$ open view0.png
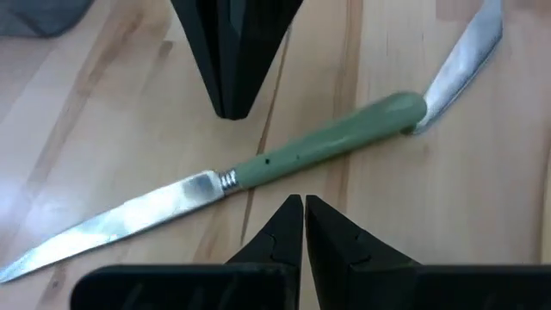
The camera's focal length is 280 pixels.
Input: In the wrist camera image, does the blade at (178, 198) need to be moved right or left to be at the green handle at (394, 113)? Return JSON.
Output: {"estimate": "right"}
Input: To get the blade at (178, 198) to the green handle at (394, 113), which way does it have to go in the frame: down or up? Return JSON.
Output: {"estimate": "up"}
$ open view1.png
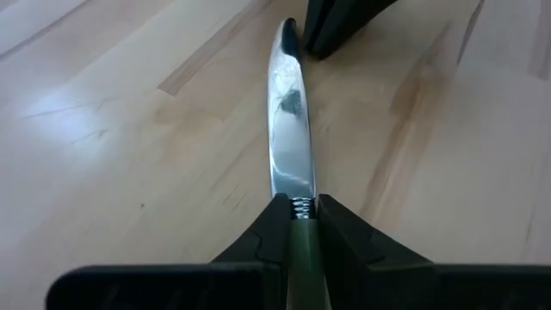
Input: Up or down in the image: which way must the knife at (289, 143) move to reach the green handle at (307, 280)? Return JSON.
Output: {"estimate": "down"}
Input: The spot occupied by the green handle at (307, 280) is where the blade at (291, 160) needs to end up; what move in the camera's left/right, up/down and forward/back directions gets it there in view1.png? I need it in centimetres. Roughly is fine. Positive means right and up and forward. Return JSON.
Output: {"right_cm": 0, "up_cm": -4, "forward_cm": -2}
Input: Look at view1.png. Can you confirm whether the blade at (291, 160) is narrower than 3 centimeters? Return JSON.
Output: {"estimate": true}
